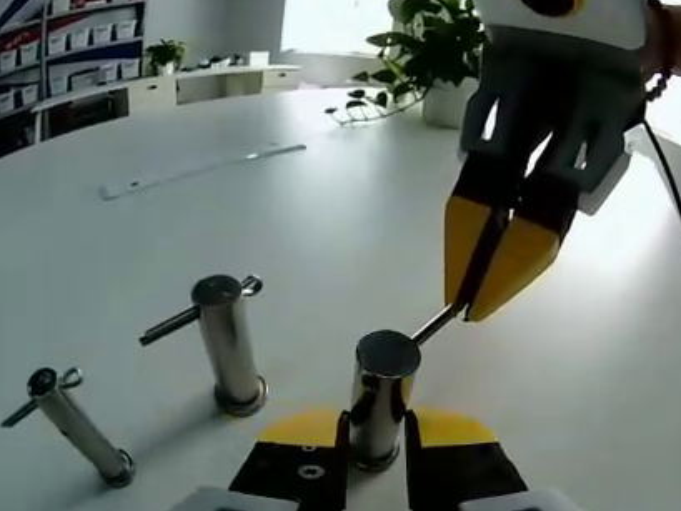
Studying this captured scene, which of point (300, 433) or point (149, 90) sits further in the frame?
point (149, 90)

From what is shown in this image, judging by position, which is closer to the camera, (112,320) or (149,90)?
(112,320)

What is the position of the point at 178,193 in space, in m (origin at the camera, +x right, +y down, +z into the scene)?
(-0.174, -0.065, 0.346)

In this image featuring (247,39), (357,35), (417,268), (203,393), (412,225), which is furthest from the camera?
(247,39)

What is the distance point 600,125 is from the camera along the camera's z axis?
0.359 feet

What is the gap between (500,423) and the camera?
146mm

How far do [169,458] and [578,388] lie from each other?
216 millimetres

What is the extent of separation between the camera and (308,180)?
39.1 cm

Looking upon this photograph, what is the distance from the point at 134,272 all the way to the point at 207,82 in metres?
4.553

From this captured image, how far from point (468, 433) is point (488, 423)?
0.075 meters

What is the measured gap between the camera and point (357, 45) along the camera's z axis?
2966 millimetres

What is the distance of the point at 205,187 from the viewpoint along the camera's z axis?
0.364m

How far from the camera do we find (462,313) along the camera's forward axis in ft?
0.702

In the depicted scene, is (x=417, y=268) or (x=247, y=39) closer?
(x=417, y=268)

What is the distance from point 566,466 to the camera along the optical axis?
0.392ft

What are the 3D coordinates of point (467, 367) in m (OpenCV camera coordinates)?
(0.068, 0.061, 0.177)

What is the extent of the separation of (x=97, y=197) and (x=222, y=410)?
32.7 cm

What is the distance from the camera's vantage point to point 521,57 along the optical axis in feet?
0.432

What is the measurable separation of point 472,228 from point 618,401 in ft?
0.487

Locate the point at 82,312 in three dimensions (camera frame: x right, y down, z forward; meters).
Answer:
(-0.174, 0.037, 0.188)

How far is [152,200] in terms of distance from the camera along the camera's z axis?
12.97 inches

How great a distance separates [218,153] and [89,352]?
36.0cm

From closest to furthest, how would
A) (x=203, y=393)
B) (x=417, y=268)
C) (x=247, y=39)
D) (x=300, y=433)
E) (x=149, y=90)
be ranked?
(x=300, y=433) → (x=203, y=393) → (x=417, y=268) → (x=149, y=90) → (x=247, y=39)
